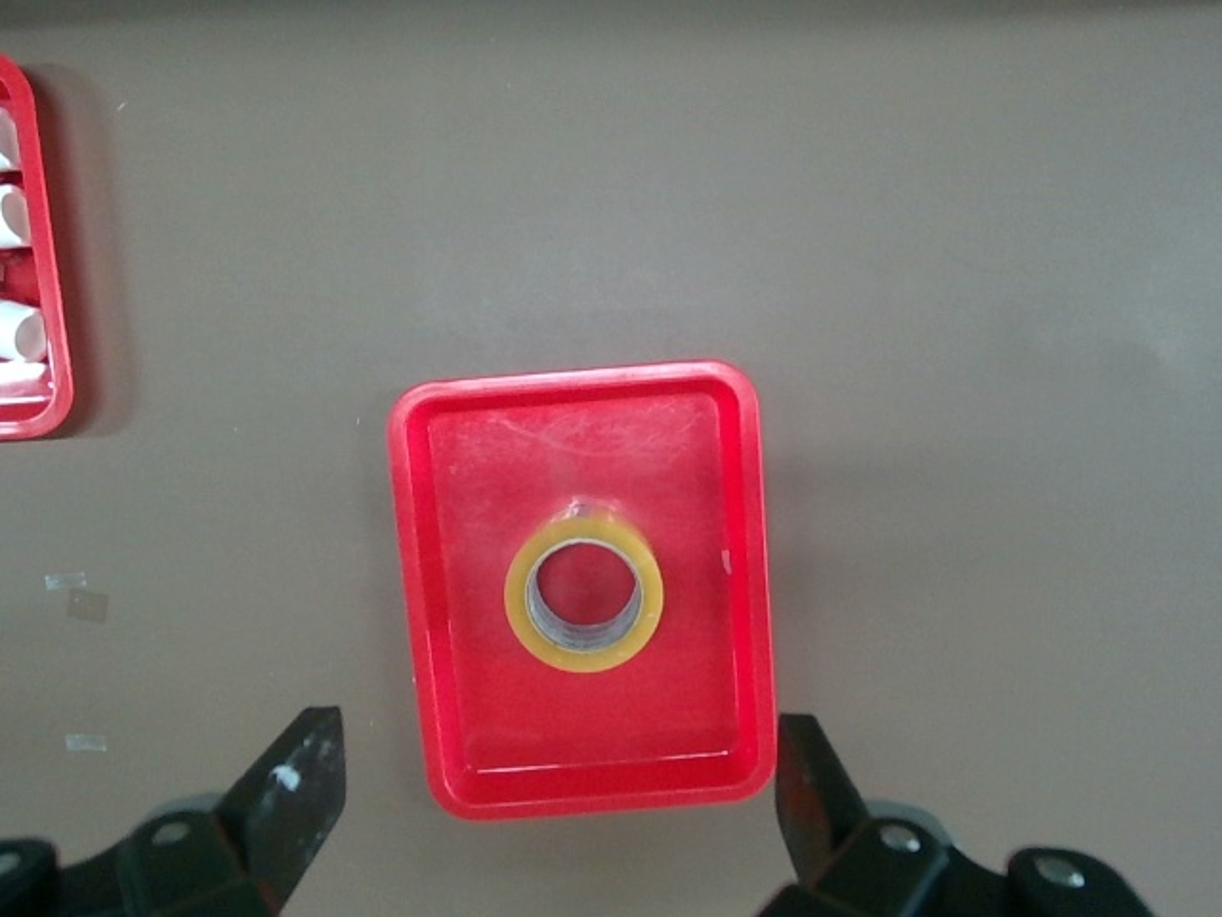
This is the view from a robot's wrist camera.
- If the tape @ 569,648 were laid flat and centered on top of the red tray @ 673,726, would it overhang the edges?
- No.
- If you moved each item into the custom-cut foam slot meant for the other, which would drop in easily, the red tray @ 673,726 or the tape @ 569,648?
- The tape.
